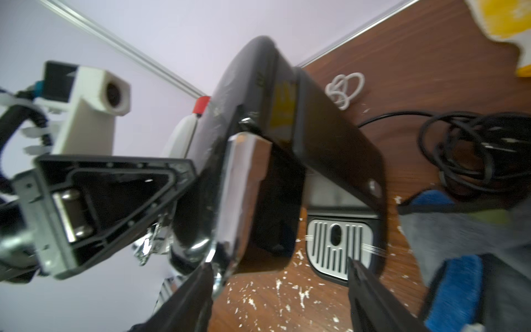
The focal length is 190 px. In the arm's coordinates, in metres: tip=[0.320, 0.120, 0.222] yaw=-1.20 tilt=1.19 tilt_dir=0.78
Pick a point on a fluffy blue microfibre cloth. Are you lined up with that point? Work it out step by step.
Fluffy blue microfibre cloth: at (456, 301)
Going straight down, the gripper lands at: (399, 284)
Gap right in the picture ≈ 0.050 m
Gap up in the picture ≈ -0.013 m
Picture right, in the arm's axes = (cos(yaw), sin(yaw)) = (cos(-1.20), sin(-1.20)) = (0.362, -0.932)
Picture up, in the arm's axes = (-sin(yaw), cos(yaw)) = (0.932, 0.362)
Move = gap right · picture right + gap up · picture up = 0.050 · (0.362, -0.932) + (-0.013) · (0.932, 0.362) = (0.006, -0.051) m
Goal = tip + move = (0.320, 0.120) + (0.006, -0.051) = (0.326, 0.069) m
Distance to move = √(0.006² + (-0.051)²) = 0.051 m
Lined up (within 0.02 m)? 0.051 ≥ 0.02, so no
